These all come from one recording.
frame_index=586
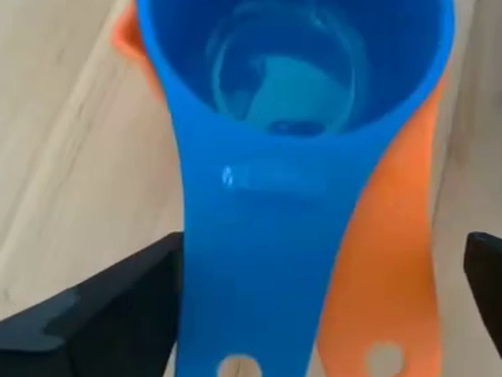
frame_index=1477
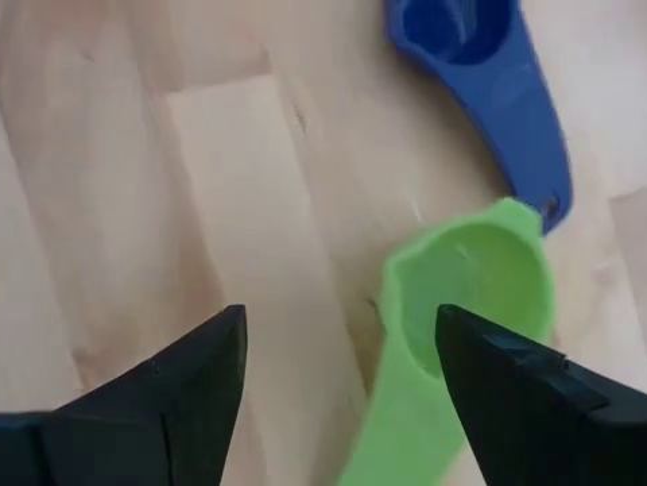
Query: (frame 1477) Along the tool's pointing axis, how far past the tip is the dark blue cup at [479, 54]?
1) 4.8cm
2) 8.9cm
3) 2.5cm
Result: 2
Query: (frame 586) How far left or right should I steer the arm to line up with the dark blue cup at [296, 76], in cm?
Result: left by 1.0cm
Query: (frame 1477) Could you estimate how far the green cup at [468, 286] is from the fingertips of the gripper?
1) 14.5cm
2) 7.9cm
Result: 2
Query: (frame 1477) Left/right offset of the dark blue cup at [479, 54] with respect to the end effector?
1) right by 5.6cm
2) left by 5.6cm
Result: 1
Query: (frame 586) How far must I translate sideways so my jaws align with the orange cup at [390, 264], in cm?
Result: right by 1.1cm
